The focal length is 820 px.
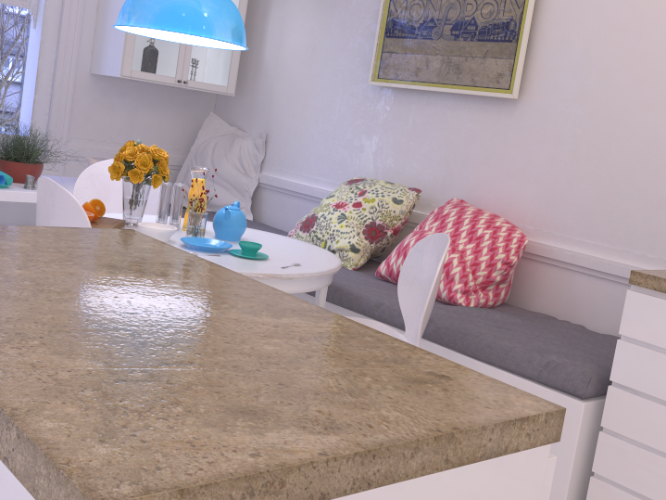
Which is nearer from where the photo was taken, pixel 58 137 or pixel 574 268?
pixel 574 268

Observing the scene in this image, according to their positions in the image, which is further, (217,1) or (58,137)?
(58,137)

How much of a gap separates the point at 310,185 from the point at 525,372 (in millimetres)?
2257

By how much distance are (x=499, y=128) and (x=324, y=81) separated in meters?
1.31

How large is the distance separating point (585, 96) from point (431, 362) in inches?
105

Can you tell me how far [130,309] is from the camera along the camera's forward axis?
1209 mm

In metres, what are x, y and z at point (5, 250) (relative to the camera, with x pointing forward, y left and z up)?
(1.46, 0.59, 0.00)

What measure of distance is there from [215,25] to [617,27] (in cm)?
168

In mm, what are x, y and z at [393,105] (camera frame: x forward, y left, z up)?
(4389, -323, 777)

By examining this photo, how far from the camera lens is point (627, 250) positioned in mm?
3411

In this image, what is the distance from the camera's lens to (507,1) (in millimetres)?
3774

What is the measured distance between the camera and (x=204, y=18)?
3.16 meters

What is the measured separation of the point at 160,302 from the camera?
1275 millimetres

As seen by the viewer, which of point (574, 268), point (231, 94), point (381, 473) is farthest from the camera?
point (231, 94)

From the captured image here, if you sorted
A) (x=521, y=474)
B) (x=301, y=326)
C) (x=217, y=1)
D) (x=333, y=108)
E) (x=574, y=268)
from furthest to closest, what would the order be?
(x=333, y=108) > (x=574, y=268) > (x=217, y=1) > (x=301, y=326) > (x=521, y=474)

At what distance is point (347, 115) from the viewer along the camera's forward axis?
465 centimetres

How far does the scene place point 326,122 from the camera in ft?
15.7

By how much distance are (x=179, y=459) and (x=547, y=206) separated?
3.17m

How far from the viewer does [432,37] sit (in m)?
4.11

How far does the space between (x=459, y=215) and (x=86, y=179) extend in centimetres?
175

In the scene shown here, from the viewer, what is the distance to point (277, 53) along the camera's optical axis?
5125 mm

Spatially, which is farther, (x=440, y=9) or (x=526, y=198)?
(x=440, y=9)

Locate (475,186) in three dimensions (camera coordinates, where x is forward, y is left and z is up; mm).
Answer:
(3980, -690, 306)
